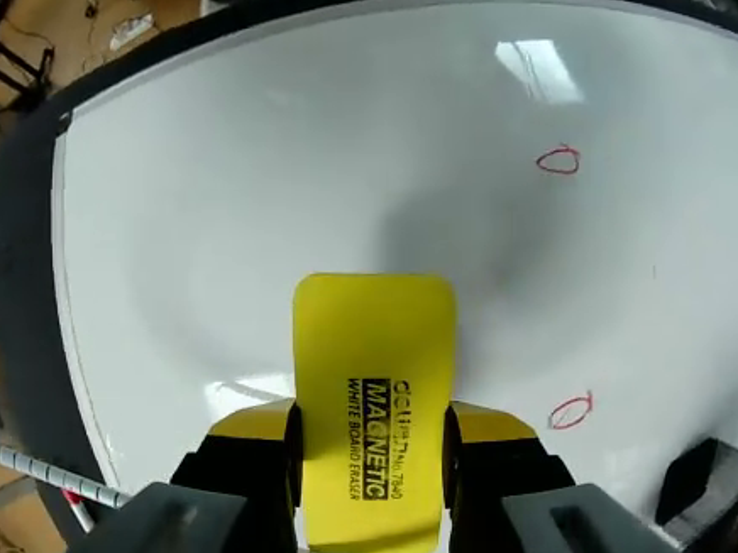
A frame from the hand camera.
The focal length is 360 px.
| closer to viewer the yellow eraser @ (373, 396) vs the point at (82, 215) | the yellow eraser @ (373, 396) |
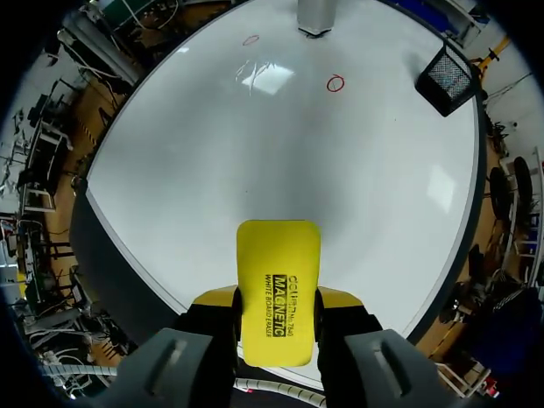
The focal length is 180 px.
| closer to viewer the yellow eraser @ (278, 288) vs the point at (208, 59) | the yellow eraser @ (278, 288) |
